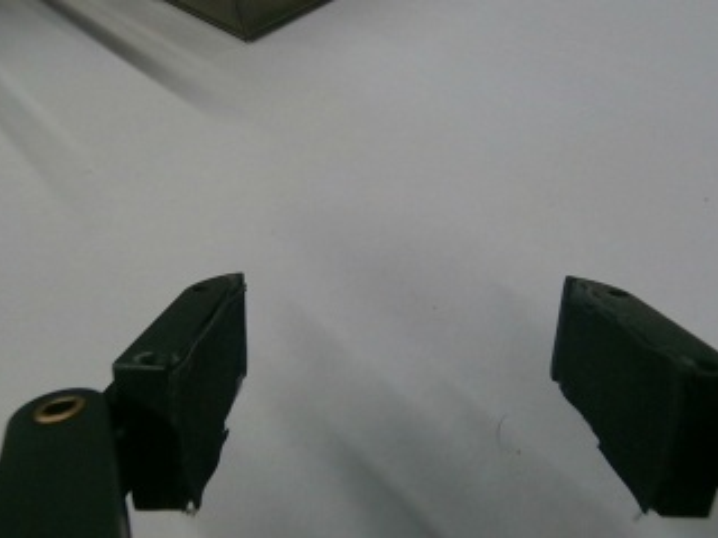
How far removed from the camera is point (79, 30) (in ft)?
0.918

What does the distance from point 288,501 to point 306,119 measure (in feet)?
0.492

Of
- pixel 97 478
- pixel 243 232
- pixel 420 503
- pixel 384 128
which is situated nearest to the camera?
pixel 97 478

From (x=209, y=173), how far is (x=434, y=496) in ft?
0.463

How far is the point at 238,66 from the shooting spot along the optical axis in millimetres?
238

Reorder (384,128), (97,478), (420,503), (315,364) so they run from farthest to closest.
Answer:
(384,128)
(315,364)
(420,503)
(97,478)

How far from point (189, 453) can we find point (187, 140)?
0.166m

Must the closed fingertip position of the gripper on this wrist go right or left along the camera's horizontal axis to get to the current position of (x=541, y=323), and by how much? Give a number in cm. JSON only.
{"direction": "right", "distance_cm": 4.4}

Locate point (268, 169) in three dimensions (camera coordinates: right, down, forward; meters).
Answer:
(-0.035, -0.039, 0.189)

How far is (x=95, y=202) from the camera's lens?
186 mm

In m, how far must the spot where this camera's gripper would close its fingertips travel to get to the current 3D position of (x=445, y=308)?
0.036

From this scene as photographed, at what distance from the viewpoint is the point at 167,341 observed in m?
0.071

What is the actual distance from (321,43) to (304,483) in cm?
20.9

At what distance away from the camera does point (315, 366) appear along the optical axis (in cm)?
13.6

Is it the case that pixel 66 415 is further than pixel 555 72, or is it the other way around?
pixel 555 72

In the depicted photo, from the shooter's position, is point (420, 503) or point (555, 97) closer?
point (420, 503)

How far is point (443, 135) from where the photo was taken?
0.629 ft

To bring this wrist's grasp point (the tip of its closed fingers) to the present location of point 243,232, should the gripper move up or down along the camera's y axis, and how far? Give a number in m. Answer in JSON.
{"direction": "up", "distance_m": 0.022}

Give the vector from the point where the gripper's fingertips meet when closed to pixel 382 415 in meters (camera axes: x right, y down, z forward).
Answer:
(-0.001, 0.029, 0.013)

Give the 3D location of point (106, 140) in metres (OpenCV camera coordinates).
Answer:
(-0.111, -0.057, 0.211)

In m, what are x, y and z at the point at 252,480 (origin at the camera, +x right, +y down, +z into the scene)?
(-0.026, 0.052, 0.118)

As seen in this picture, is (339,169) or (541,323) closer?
(541,323)

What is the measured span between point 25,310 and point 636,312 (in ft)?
0.568

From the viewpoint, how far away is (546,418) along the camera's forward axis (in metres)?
0.122

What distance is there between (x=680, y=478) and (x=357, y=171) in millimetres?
141

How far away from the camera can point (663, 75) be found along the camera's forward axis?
8.07 inches

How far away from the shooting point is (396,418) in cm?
12.5
